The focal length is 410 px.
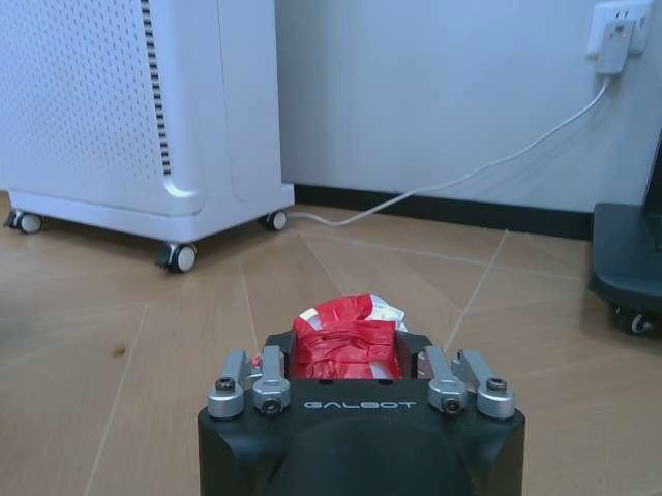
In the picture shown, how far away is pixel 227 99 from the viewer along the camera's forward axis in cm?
68.5

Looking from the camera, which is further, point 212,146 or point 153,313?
point 212,146

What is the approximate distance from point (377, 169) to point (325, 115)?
0.658ft

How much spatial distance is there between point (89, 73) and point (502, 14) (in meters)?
0.764

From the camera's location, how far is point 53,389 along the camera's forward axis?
0.407 m

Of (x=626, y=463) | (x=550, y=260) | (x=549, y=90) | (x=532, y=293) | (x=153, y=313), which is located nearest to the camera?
(x=626, y=463)

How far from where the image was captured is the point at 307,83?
1053mm

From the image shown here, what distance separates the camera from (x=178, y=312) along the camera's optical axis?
558 millimetres

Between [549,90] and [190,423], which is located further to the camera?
[549,90]

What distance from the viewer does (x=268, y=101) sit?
785 mm

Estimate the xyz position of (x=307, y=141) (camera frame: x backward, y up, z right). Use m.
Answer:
(-1.105, 0.299, -0.049)

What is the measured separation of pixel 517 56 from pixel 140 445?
0.897 m

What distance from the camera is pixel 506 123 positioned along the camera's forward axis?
843 millimetres

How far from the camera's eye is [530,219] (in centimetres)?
86.9

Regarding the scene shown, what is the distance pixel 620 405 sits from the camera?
0.376m

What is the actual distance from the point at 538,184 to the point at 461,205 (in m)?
0.163

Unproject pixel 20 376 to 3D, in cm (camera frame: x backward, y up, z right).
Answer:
(-42.6, -13.4, -32.4)

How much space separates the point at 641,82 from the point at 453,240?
0.426 meters

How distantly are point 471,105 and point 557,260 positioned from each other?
376 mm

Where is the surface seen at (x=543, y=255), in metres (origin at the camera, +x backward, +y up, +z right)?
(-0.752, -0.010, 0.407)

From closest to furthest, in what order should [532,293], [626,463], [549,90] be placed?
[626,463] → [532,293] → [549,90]

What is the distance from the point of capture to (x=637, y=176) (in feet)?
2.472
